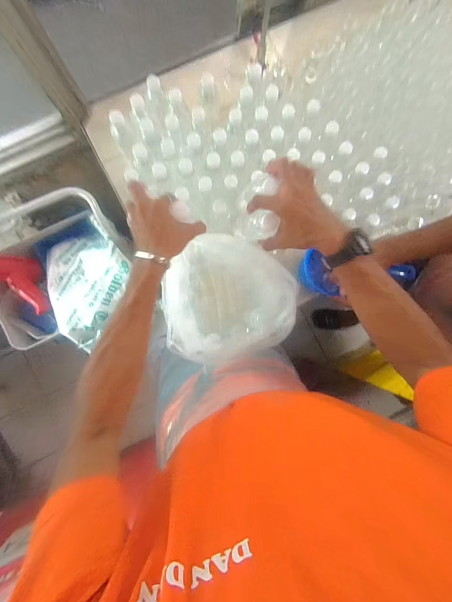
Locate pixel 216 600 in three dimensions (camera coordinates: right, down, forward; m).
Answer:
(-0.006, 0.194, 0.164)

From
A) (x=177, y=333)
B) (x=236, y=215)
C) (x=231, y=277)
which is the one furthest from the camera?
(x=231, y=277)

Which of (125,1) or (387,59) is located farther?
(125,1)

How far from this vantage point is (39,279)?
77.3 centimetres

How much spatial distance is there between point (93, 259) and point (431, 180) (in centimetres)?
87.2

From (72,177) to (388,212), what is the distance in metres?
0.942

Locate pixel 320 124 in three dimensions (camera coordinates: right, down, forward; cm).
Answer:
(21.3, -39.8, 57.2)

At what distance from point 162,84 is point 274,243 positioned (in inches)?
18.30

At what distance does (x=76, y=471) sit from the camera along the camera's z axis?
0.267m

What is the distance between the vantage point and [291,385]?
530 mm

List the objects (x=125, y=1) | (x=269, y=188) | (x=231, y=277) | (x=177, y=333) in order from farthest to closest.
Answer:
1. (x=125, y=1)
2. (x=231, y=277)
3. (x=177, y=333)
4. (x=269, y=188)

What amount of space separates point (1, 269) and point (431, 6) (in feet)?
4.212

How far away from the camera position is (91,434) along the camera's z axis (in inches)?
11.52

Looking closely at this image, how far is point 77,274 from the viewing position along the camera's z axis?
71.7 centimetres

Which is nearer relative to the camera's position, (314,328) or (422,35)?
(422,35)

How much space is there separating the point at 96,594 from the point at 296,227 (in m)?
0.430

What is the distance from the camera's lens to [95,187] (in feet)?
2.853

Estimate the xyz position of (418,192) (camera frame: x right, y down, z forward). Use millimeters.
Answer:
(445, -252, 587)

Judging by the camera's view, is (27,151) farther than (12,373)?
No

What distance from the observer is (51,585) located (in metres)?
0.180

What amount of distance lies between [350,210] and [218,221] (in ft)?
0.979

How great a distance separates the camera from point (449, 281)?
685 mm

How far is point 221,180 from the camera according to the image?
55.1cm
